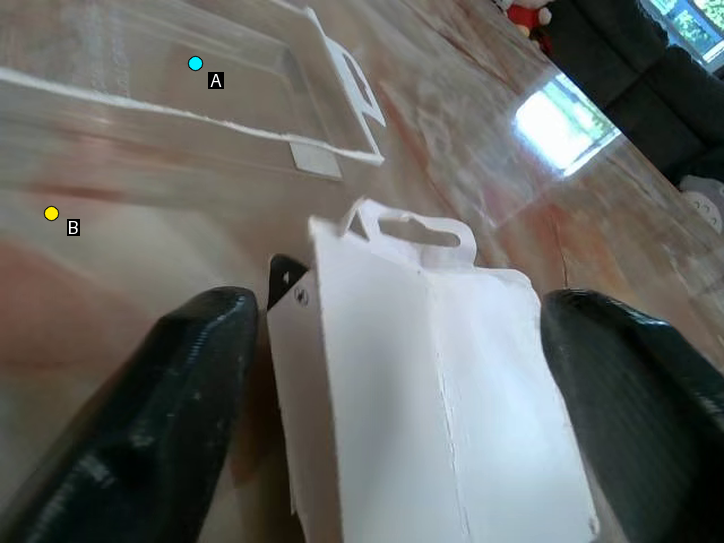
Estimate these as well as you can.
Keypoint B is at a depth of 103 mm.
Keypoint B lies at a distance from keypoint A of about 89 mm.
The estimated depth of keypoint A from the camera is 166 mm.
